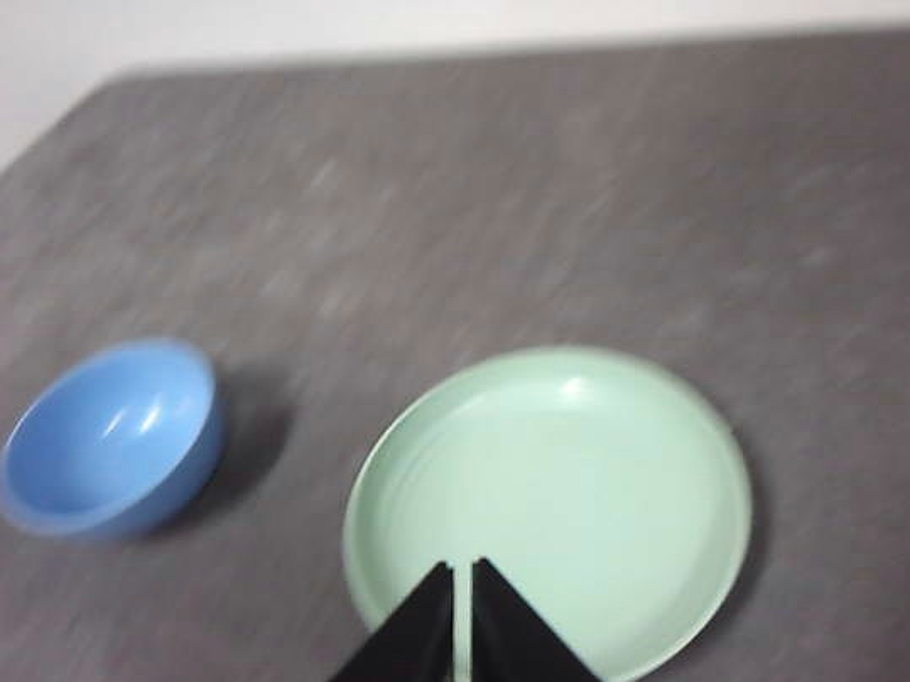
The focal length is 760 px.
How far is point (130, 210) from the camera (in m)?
0.720
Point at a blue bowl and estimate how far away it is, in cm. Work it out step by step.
Position in the image: (113, 439)
Opposite edges: (7, 438), (223, 438)
Size in the image = 223 - 7 = 216 px
True size ≈ 13.6 cm
Depth = focal length * true size / size in the image = 760 * 13.6 / 216 = 47.9 cm
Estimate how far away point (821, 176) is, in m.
0.509
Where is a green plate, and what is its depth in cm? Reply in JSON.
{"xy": [556, 508], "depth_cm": 39.8}
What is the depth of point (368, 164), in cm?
66.4
